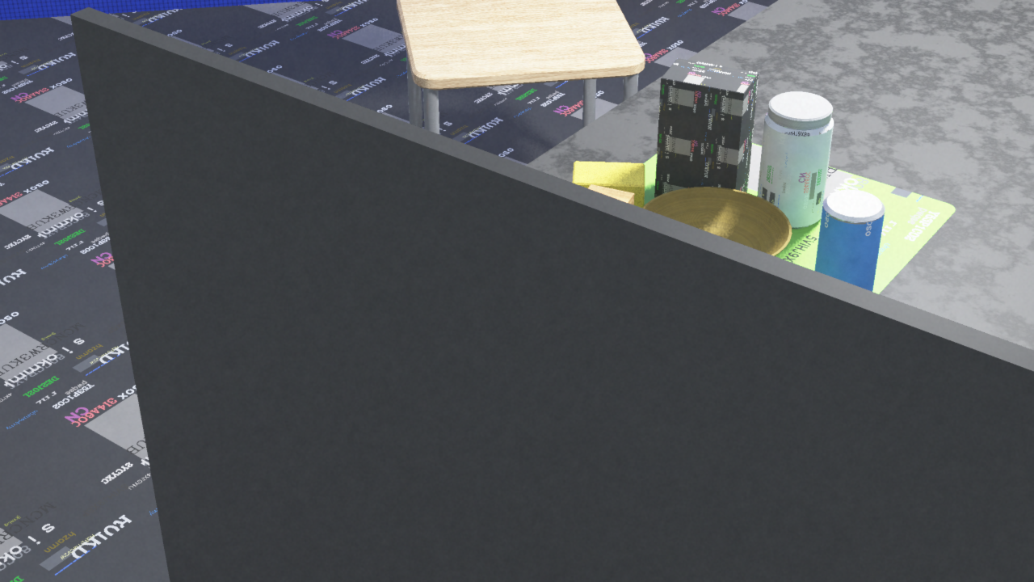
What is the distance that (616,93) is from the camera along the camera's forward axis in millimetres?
3777

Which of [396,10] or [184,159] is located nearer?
[184,159]

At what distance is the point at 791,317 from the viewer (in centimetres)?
97.8

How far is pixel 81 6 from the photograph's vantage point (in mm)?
4166

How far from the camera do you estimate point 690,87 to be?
179.7cm

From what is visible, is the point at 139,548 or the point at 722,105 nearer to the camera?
the point at 722,105

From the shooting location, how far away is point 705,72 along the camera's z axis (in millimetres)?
1819

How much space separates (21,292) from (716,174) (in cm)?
172.5

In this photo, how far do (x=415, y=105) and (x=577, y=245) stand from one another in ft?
7.355

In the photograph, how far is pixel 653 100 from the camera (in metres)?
2.121

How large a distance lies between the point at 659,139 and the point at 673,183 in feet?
0.195

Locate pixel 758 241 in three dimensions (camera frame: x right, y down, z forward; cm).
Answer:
(28.3, -5.8, 179.8)

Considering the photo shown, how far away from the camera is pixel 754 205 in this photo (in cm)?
182.7

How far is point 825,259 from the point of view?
65.48 inches

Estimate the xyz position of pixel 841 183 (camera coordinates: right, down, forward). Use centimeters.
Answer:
(40.8, -13.5, 192.6)

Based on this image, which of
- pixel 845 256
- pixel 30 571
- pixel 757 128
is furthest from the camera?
pixel 30 571

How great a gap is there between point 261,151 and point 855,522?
551mm
